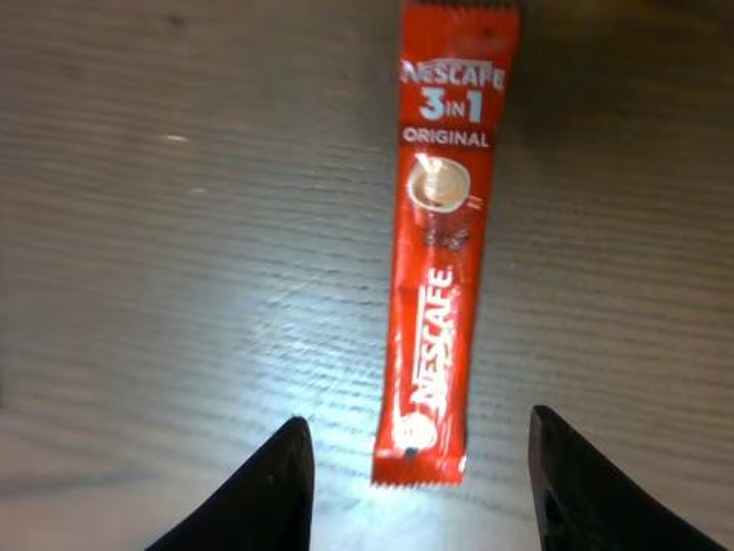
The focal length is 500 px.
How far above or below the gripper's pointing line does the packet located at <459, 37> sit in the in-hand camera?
Approximately 7.4 cm up.
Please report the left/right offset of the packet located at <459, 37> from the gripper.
About 1.4 cm to the right.
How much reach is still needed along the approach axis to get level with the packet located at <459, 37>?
Close to 8.7 cm.
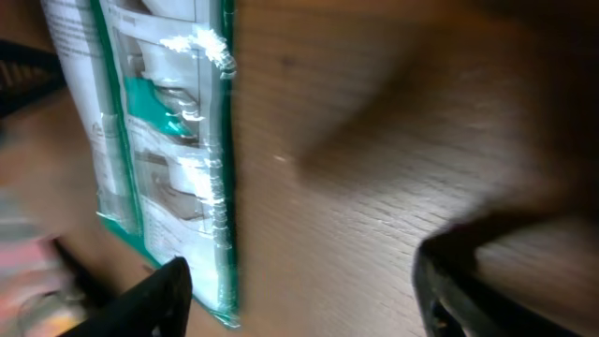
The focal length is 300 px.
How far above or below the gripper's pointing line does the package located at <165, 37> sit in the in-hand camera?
Approximately 6.8 cm up.
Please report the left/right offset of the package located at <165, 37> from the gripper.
About 5.3 cm to the left.
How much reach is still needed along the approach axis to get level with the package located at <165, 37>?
Close to 6.0 cm.
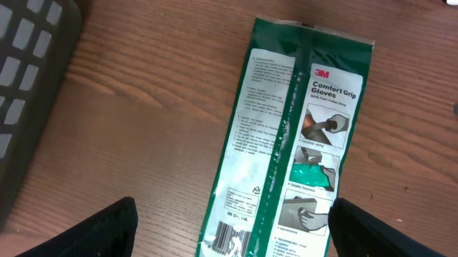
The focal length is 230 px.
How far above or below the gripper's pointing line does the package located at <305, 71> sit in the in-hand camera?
Approximately 1.7 cm up.
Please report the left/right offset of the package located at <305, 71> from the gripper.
About 8.3 cm to the right.
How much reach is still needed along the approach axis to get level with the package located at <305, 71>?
Close to 18.7 cm.
